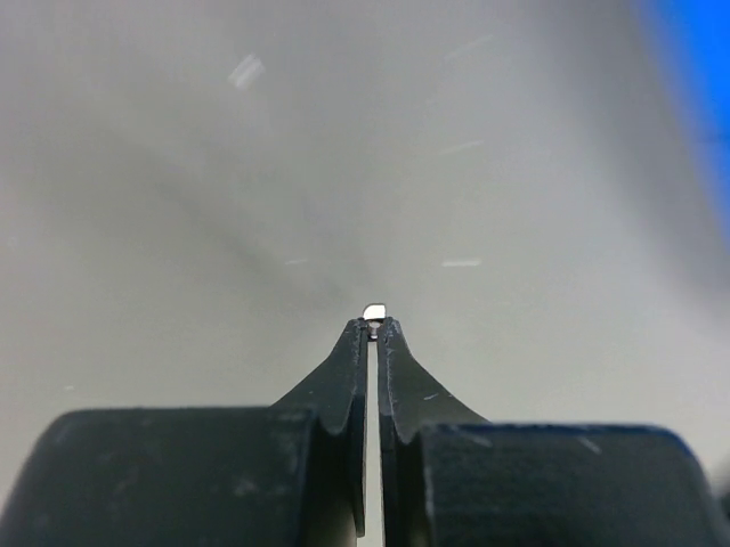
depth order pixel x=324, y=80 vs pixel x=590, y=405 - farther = Pixel x=590, y=405.
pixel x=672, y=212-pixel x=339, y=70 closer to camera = Pixel x=339, y=70.
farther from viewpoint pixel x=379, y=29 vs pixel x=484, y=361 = Pixel x=484, y=361.
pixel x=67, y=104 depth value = 15 cm.
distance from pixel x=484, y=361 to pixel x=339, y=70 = 13 cm.
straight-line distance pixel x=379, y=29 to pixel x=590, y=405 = 19 cm.
